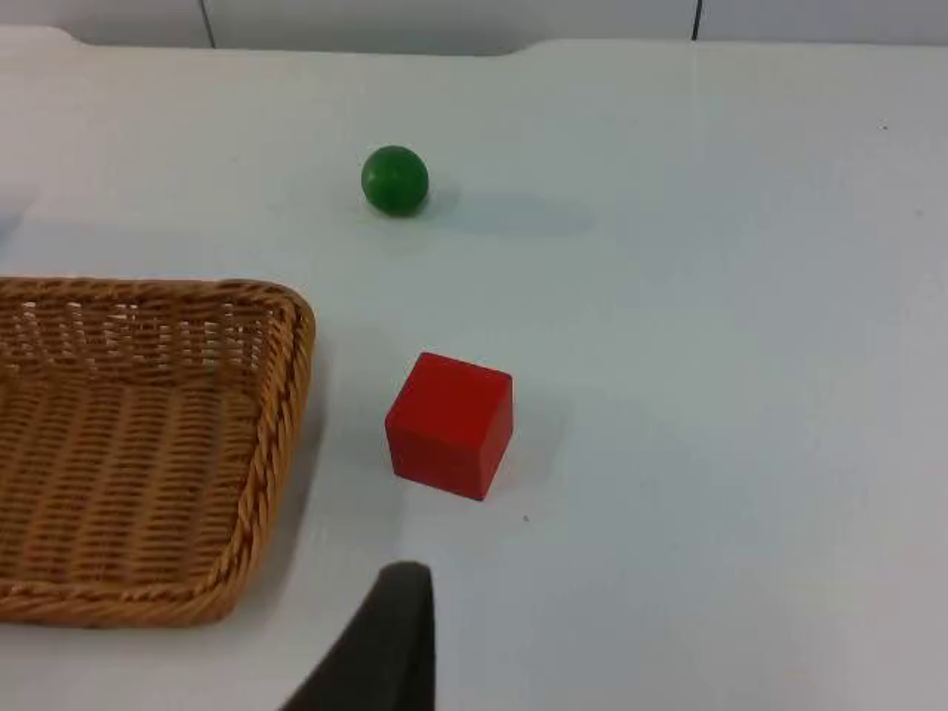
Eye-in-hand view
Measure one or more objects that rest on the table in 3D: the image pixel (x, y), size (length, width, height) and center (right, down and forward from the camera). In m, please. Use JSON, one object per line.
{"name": "red cube", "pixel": [449, 427], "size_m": [0.052, 0.049, 0.049], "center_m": [-0.009, 0.039, 0.453]}

